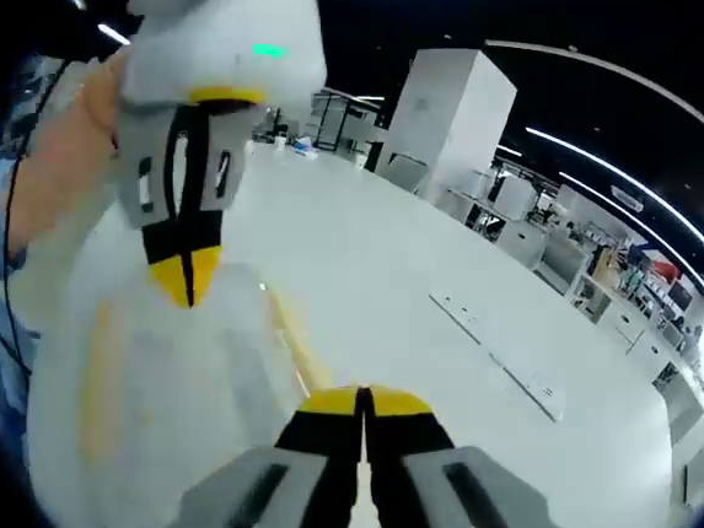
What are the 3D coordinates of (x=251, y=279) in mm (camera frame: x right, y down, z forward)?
(-134, 20, 326)

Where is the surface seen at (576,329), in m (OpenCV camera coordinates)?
(0.604, 0.172, 0.484)

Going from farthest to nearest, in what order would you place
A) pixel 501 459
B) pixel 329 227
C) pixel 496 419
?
pixel 329 227, pixel 496 419, pixel 501 459

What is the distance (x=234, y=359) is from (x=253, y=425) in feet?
0.230

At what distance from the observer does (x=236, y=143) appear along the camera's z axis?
113mm

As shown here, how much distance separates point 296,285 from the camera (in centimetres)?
34.4

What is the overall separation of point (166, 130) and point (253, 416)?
8.03 inches

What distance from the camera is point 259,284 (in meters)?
0.323

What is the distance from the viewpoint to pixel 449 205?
10.181 ft

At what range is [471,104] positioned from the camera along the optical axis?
237.7 cm

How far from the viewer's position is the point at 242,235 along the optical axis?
0.420 meters

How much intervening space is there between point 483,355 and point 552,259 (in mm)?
1887

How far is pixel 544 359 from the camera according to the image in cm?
34.0

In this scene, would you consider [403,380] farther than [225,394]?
Yes

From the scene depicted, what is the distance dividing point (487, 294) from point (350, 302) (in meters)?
0.329

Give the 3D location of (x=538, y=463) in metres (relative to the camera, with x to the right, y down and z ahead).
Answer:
(0.203, 0.219, 0.161)

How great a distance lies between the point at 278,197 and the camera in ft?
2.119

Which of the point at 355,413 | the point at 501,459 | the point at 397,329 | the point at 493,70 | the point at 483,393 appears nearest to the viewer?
the point at 355,413

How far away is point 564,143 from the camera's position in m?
3.010

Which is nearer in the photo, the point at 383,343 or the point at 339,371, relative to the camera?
the point at 339,371

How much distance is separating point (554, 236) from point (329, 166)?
69.15 inches

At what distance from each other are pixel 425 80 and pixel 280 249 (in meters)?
3.461

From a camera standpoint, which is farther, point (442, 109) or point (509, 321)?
point (442, 109)
